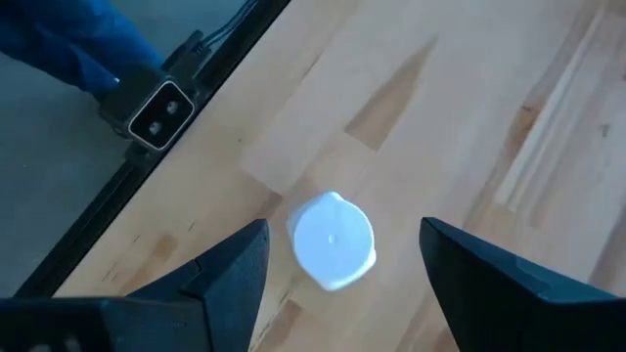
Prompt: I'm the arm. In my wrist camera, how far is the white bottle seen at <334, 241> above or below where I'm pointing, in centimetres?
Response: down: 2.6 centimeters

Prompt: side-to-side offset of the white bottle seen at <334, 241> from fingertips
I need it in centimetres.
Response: left: 0.3 centimeters

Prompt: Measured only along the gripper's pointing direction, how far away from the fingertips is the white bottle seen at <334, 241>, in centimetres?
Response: 3.6 centimeters

